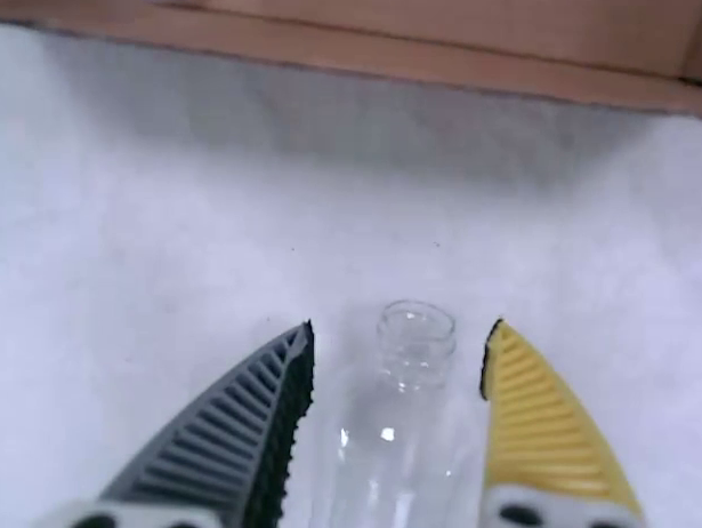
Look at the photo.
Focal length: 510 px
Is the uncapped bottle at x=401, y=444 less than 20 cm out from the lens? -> yes
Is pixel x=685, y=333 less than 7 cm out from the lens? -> no
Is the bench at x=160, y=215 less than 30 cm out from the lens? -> yes
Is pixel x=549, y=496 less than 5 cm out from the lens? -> no
